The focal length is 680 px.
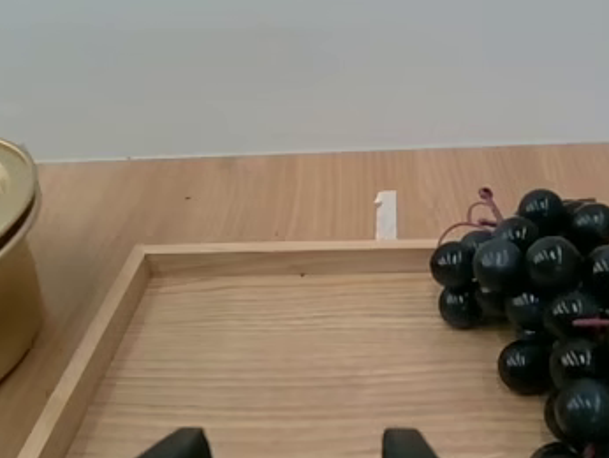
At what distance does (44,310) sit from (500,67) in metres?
0.316

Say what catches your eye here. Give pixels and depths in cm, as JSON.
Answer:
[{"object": "grapes", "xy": [564, 326], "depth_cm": 24.3}]

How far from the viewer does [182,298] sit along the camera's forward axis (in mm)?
351

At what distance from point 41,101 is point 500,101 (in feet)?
1.047

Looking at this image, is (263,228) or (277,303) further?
(263,228)

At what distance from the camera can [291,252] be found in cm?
35.1

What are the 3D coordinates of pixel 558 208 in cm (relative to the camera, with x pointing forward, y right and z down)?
(29.4, 11.3, -0.9)

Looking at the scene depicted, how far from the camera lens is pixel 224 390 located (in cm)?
29.3

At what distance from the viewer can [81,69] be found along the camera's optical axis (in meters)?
0.486

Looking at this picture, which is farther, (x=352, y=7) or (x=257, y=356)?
(x=352, y=7)

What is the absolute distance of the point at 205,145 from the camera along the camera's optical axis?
1.655 feet

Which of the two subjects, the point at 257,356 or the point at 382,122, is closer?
the point at 257,356

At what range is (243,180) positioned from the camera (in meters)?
0.471

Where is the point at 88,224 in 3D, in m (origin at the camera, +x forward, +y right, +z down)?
(0.441, -0.133, -0.002)

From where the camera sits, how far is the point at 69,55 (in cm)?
48.2

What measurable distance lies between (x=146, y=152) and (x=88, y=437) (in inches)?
10.72

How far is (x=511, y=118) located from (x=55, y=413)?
0.343 meters

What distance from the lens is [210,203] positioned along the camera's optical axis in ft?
1.473
